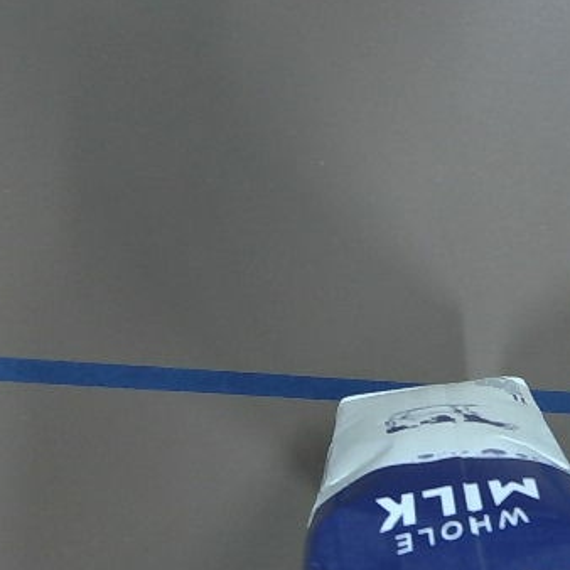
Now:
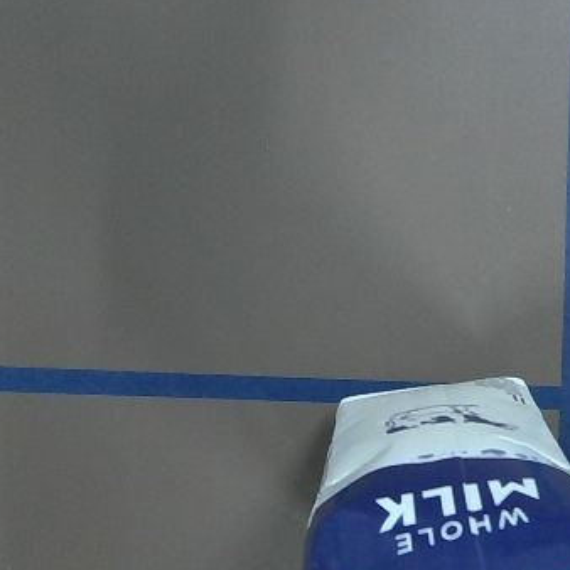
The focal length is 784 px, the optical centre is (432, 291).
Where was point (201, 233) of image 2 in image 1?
[254, 240]
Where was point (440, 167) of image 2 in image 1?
[480, 185]
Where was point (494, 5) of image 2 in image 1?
[536, 33]
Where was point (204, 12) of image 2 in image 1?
[264, 30]
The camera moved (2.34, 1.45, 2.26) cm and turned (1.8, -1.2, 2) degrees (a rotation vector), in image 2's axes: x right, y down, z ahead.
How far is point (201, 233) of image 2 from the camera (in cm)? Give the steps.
Same point in image 1: (254, 240)
Lens distortion: small
Corrected for the turn = (254, 240) rotated by (-1.8, 1.2, -2) degrees = (270, 271)
Parallax in x = 270 - 201 = 69 px
Pixels from centre = 270 - 432 = -162 px
Depth = (focal length * move right - pixels from centre * move ahead) / parallax = (784 * 2.34 - (-162) * 2.26) / 69 = (1834.56 - (-366.12)) / 69 = 2200.68 / 69 = 31.9 cm
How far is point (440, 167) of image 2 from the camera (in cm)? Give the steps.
Same point in image 1: (480, 185)
Lens distortion: small
Corrected for the turn = (480, 185) rotated by (-1.8, 1.2, -2) degrees = (493, 208)
Parallax in x = 493 - 440 = 53 px
Pixels from centre = 493 - 432 = 61 px
Depth = (focal length * move right - pixels from centre * move ahead) / parallax = (784 * 2.34 - 61 * 2.26) / 53 = (1834.56 - 137.86) / 53 = 1696.7 / 53 = 32.0 cm
